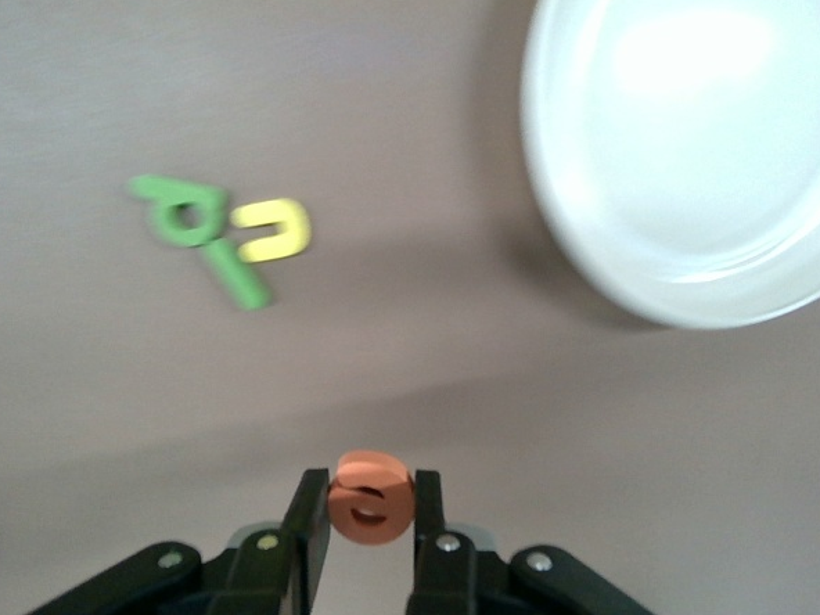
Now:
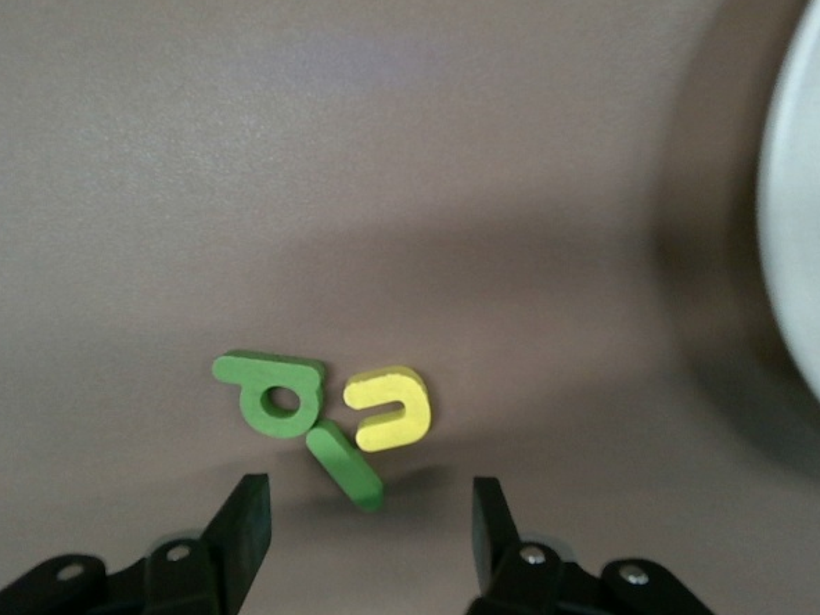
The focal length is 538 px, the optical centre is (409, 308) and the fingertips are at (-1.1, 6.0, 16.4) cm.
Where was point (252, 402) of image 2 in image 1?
[163, 214]
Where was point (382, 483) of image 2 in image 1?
[261, 291]
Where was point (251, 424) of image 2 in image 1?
[161, 232]
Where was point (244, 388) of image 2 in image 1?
[158, 202]
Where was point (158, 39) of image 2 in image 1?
out of view
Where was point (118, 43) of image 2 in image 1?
out of view
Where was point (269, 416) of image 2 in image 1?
[175, 227]
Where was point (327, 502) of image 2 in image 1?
[216, 304]
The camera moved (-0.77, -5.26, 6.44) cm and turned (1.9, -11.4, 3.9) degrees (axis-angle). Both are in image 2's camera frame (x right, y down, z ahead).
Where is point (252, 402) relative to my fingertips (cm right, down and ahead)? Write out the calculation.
Same point in image 1: (163, 214)
Lens distortion: small
With the camera's turn undone = (163, 214) rotated by (-1.9, 11.4, -3.9) degrees = (279, 250)
Disparity in y = 250 − 402 = -152 px
Pixels from centre = 250 − 308 = -58 px
Depth = (focal length × move down − pixels from centre × move ahead) ÷ disparity = (538 × (-5.26) − (-58) × 6.44) ÷ (-152) = (-2829.88 − (-373.52)) ÷ (-152) = -2456.36 ÷ (-152) = 16.2 cm
Right of the camera = (x − centre x) × depth ÷ focal length = (252 − 409) × 16.2 ÷ 538 = -4.7 cm
Down from the camera = (y − centre y) × depth ÷ focal length = (402 − 308) × 16.2 ÷ 538 = 2.8 cm
From the fingertips = (right, down, depth) − fingertips = (-4.7, 2.8, 16.2) − (-1.1, 6.0, 16.4) = (-3.6, -3.2, -0.2) cm
Between the fingers? no
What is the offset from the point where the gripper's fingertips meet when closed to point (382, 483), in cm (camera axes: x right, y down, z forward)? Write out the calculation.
Same point in image 1: (261, 291)
Lens distortion: small
With the camera's turn undone = (261, 291) rotated by (-1.9, 11.4, -3.9) degrees = (371, 315)
Disparity in y = 315 − 483 = -168 px
Pixels from centre = 315 − 308 = 7 px
Depth = (focal length × move down − pixels from centre × move ahead) ÷ disparity = (538 × (-5.26) − 7 × 6.44) ÷ (-168) = (-2829.88 − 45.08) ÷ (-168) = -2874.96 ÷ (-168) = 17.1 cm
Right of the camera = (x − centre x) × depth ÷ focal length = (382 − 409) × 17.1 ÷ 538 = -0.9 cm
Down from the camera = (y − centre y) × depth ÷ focal length = (483 − 308) × 17.1 ÷ 538 = 5.6 cm
From the fingertips = (right, down, depth) − fingertips = (-0.9, 5.6, 17.1) − (-1.1, 6.0, 16.4) = (0.2, -0.4, 0.7) cm
Between the fingers? maybe
